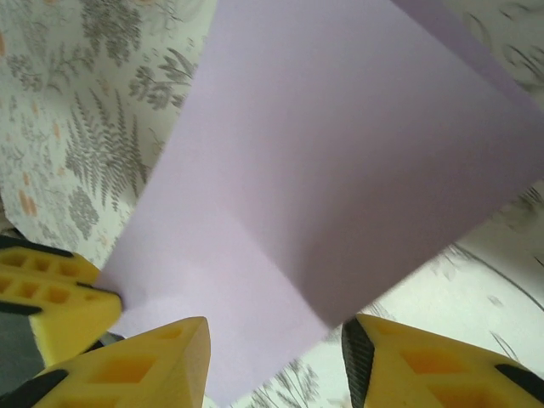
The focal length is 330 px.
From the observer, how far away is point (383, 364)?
65 mm

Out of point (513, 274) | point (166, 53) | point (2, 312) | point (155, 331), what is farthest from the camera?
point (166, 53)

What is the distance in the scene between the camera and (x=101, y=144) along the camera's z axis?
0.267m

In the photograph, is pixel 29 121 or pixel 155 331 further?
pixel 29 121

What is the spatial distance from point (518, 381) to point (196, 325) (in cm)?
6.7

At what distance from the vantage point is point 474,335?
11.3 cm

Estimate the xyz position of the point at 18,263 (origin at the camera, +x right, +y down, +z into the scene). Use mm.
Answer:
(-128, 30, 163)

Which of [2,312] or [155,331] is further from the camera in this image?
[2,312]

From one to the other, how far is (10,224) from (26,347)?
61.2cm

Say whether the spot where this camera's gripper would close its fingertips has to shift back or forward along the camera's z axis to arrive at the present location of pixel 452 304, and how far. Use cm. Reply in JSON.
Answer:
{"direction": "forward", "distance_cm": 2.2}

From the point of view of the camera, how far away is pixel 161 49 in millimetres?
189

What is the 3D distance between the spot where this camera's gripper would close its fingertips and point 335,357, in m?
0.078

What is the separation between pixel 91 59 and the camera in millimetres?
247

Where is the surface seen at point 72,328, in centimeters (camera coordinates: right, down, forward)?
(-9.2, 5.7, 14.9)

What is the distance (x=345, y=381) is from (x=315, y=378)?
1.9 cm

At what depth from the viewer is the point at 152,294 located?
16.1 centimetres

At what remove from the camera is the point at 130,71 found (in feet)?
0.706

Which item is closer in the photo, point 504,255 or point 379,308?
point 504,255

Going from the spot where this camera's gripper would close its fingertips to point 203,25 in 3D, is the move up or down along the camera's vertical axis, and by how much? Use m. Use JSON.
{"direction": "up", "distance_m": 0.124}

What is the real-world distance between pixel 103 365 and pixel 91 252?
1.039 feet

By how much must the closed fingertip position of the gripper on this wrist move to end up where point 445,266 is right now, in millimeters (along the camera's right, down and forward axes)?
(58, -14, 21)

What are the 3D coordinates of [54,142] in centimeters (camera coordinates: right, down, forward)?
(-22.7, -6.3, 33.9)

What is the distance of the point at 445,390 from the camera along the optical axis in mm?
58

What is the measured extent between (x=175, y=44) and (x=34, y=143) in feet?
1.003

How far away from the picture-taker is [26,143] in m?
0.405

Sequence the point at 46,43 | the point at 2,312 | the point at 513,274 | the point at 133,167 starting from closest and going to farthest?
the point at 513,274, the point at 2,312, the point at 133,167, the point at 46,43

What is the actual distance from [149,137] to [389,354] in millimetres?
199
